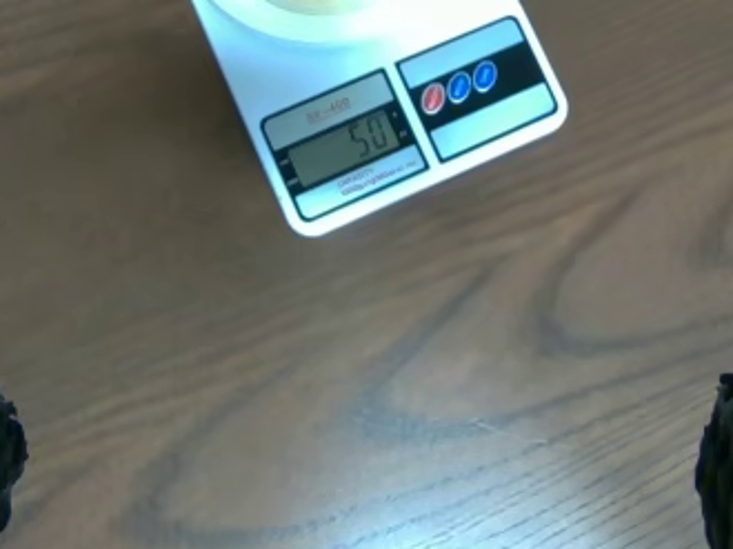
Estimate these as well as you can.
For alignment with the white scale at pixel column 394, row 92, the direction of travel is right.
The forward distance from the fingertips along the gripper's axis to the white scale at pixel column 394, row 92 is 269 mm.
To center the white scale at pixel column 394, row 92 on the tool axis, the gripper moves 13 mm right and 47 mm down.
